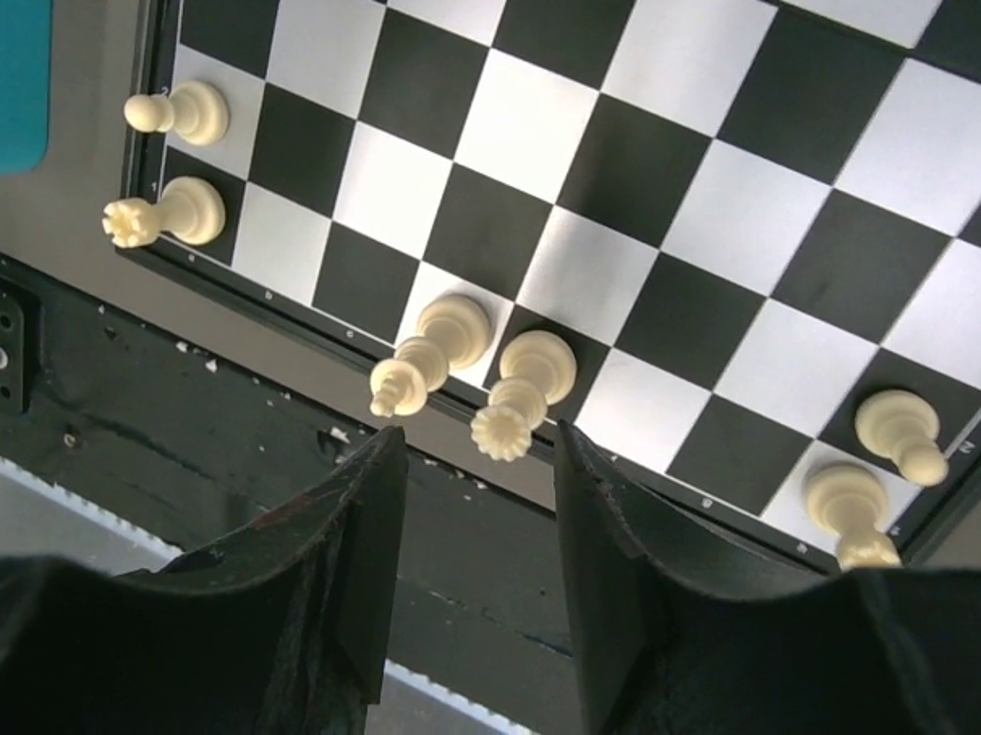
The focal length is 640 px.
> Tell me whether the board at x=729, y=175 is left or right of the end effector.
From what I can see, right.
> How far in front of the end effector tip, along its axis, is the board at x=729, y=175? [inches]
3.0 in from the fingertips.
